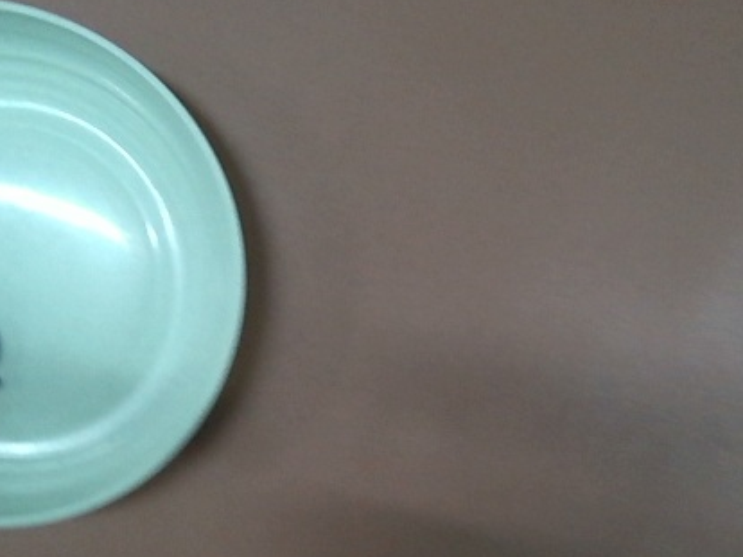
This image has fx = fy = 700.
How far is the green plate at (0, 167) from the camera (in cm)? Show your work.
Real size ≈ 19.5 cm
Edges: (22, 6), (22, 525)
Apparent size = 525 − 6 = 519 px
Distance from the camera = focal length × real size / apparent size = 700 × 19.5 / 519 = 26.3 cm
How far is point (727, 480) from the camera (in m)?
0.315
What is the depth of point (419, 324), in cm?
29.9
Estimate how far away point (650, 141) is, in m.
0.295
